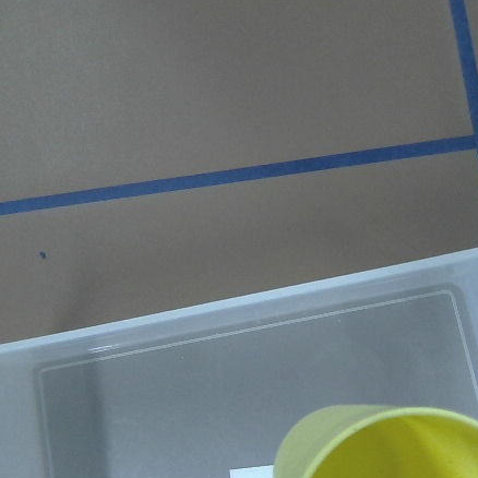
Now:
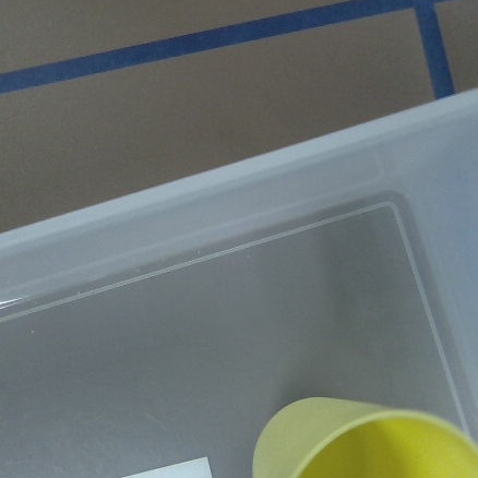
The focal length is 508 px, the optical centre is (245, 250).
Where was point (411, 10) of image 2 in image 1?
[475, 150]
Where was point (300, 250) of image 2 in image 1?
[378, 319]
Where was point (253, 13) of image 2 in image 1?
[356, 146]
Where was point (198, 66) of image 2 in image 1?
[313, 180]
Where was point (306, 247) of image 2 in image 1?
[382, 317]
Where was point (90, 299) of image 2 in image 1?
[224, 339]
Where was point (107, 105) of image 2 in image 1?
[247, 203]
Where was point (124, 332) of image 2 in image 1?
[246, 365]
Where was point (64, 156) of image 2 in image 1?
[215, 237]
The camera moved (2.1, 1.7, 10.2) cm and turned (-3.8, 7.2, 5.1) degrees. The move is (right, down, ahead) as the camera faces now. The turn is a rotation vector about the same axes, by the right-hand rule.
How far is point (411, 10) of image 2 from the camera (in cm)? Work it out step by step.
Match in image 1: (475, 150)
Lens distortion: small
With the camera's turn undone = (475, 150) rotated by (3.8, -7.2, -5.1) degrees = (394, 103)
Disparity in y = 103 - 10 = 93 px
Pixels from centre = 103 - 250 = -147 px
Depth = (focal length * move down - pixels from centre * move ahead) / disparity = (508 * 1.7 - (-147) * 10.2) / 93 = (863.6 - (-1499.4)) / 93 = 2363 / 93 = 25.4 cm
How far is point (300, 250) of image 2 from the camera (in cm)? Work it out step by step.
Match in image 1: (378, 319)
Lens distortion: small
With the camera's turn undone = (378, 319) rotated by (3.8, -7.2, -5.1) degrees = (315, 275)
Disparity in y = 275 - 250 = 25 px
Pixels from centre = 275 - 250 = 25 px
Depth = (focal length * move down - pixels from centre * move ahead) / disparity = (508 * 1.7 - 25 * 10.2) / 25 = (863.6 - 255) / 25 = 608.6 / 25 = 24.3 cm
